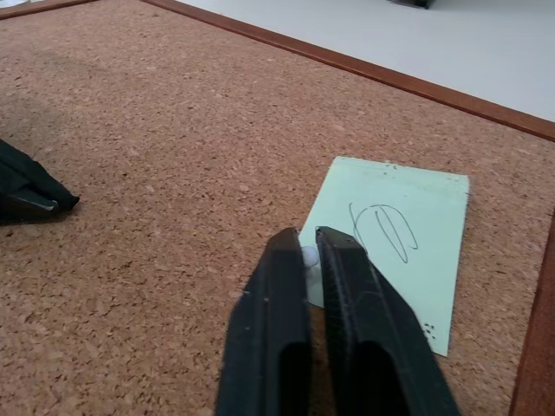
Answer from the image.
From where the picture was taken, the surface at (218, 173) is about 5.4 in away.
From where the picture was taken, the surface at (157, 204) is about 4.9 in away.
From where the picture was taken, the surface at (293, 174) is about 5.5 in away.
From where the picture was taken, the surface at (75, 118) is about 6.4 in away.
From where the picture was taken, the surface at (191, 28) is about 10.1 in away.
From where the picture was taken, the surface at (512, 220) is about 5.0 in away.
